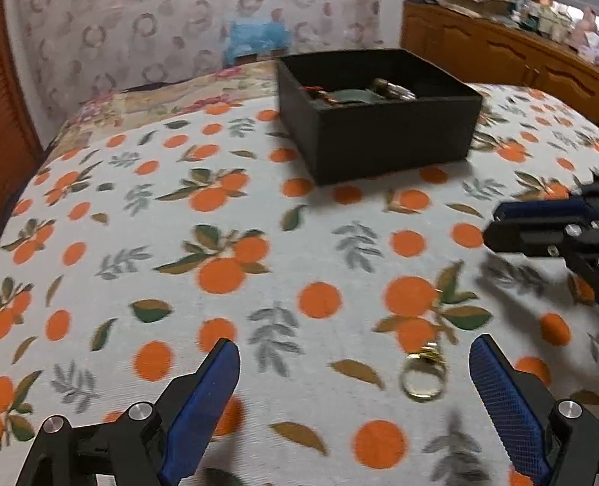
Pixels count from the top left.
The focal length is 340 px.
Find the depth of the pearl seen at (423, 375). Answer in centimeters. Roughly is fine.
About 13cm.
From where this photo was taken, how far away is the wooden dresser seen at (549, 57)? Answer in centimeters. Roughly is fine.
Approximately 99cm.
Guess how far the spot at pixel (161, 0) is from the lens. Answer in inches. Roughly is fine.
I'd estimate 57in.
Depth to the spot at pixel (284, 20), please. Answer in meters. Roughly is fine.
Estimated at 1.76m.
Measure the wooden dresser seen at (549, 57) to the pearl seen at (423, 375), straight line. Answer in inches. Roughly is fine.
Best guess: 61in.
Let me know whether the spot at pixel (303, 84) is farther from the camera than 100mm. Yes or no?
Yes.
